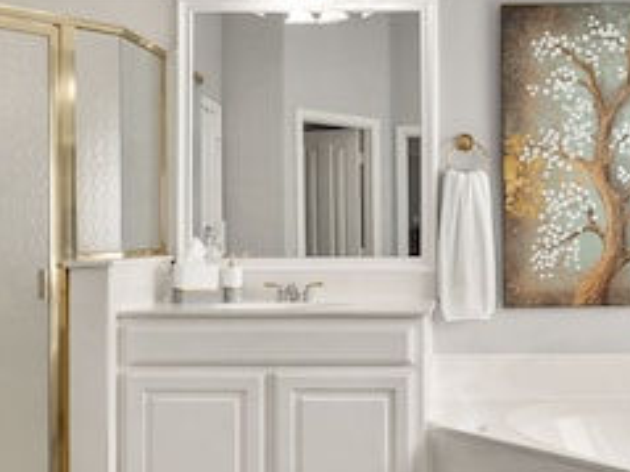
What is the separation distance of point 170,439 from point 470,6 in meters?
1.94

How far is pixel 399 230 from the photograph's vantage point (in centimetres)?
355

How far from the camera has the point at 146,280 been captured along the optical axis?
3.39 m

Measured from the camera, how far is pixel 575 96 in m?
3.38

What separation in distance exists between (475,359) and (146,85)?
5.35 feet

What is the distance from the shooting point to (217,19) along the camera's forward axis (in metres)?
3.69

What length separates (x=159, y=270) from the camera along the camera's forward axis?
3522 millimetres

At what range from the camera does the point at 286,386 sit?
3.08 m

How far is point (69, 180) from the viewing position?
3.12m

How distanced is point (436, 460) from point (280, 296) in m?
0.91

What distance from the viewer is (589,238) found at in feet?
11.2

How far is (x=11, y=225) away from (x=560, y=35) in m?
2.04

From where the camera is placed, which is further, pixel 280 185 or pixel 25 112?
pixel 280 185

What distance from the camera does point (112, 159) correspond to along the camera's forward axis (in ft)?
10.9

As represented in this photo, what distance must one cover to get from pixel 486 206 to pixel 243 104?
1.04m

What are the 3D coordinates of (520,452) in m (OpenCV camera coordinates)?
(0.63, 0.66, 2.71)

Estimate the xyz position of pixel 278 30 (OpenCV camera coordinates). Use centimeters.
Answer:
(-13, -81, 363)

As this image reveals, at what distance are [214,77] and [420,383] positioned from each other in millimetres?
1493

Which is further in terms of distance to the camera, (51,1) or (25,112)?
(51,1)

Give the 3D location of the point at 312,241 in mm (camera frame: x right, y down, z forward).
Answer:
(2, 20, 3619)

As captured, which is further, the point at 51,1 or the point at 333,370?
the point at 51,1
